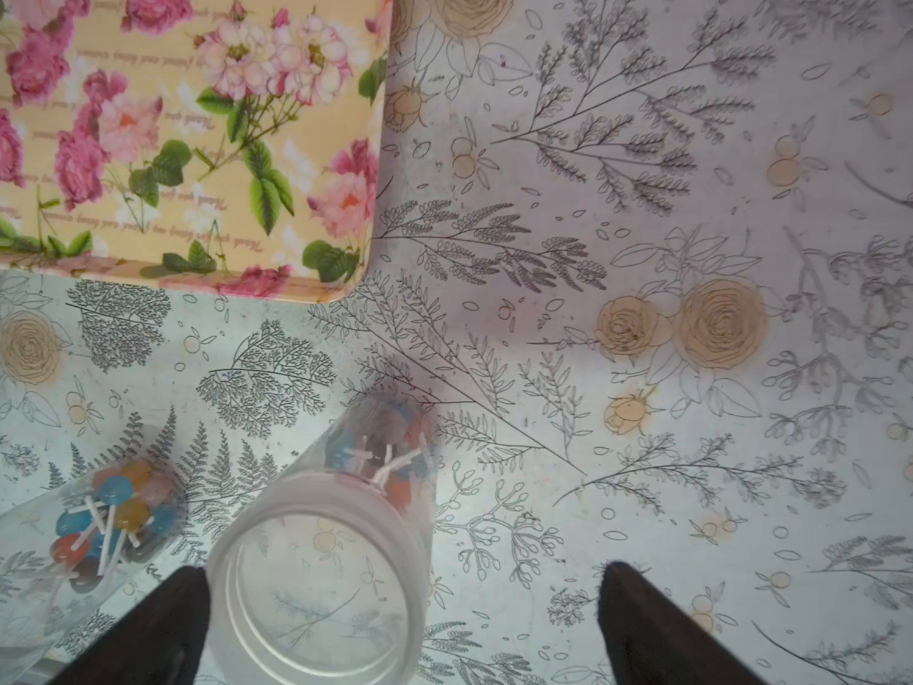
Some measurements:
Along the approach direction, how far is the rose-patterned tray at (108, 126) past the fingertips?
17.1 centimetres
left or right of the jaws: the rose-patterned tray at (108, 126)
left
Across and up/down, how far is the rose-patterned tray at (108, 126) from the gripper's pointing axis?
15.1 centimetres to the left and 9.4 centimetres up
